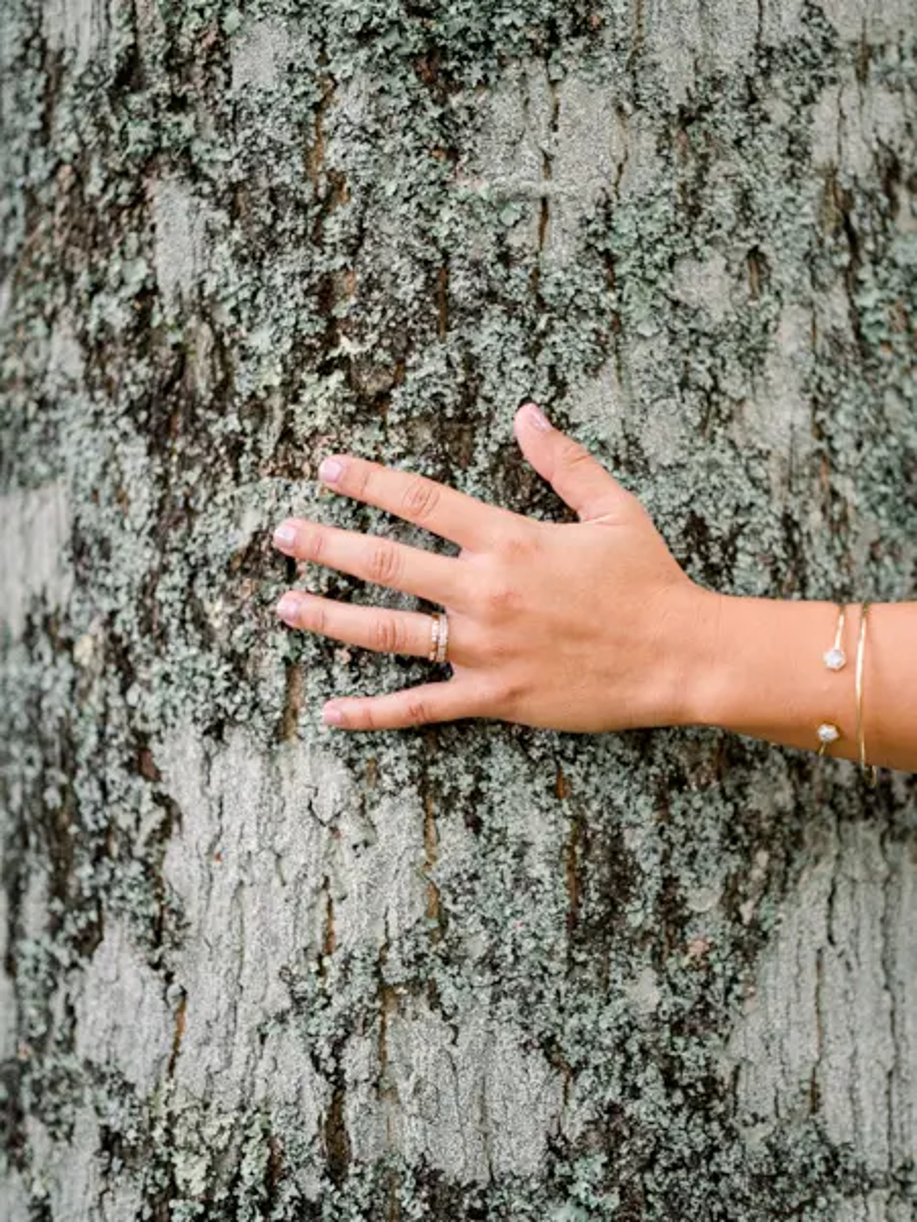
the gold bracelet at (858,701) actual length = 7cm
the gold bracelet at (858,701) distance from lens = 55cm
